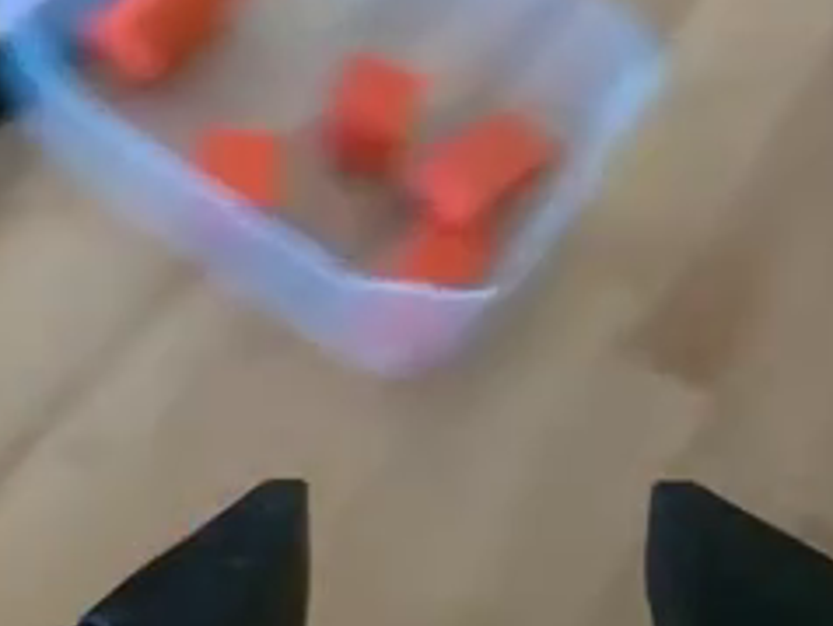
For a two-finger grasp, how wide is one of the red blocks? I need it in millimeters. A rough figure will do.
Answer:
Close to 31 mm.
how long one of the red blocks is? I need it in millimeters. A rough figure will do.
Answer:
Maybe 46 mm.
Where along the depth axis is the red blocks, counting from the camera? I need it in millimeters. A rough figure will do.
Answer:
About 416 mm.
